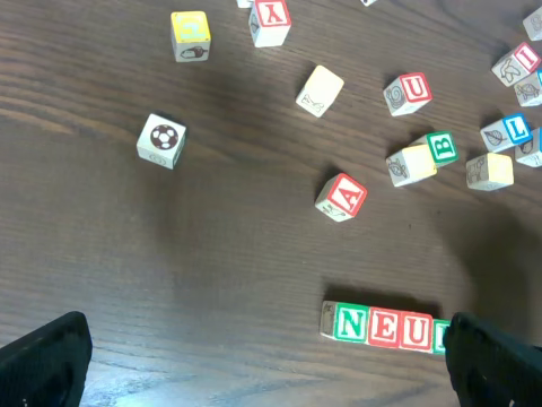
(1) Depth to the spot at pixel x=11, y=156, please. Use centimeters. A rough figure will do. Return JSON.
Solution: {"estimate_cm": 29}
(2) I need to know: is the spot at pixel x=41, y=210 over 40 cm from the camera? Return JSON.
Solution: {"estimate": false}
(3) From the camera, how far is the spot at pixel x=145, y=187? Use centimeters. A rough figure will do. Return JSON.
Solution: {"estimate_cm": 31}
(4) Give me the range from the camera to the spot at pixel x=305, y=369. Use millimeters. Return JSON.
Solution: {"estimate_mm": 309}
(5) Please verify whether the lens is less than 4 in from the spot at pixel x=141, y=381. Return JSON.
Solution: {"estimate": false}
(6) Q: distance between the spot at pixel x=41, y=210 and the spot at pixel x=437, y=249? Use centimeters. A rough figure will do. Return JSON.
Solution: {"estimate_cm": 36}
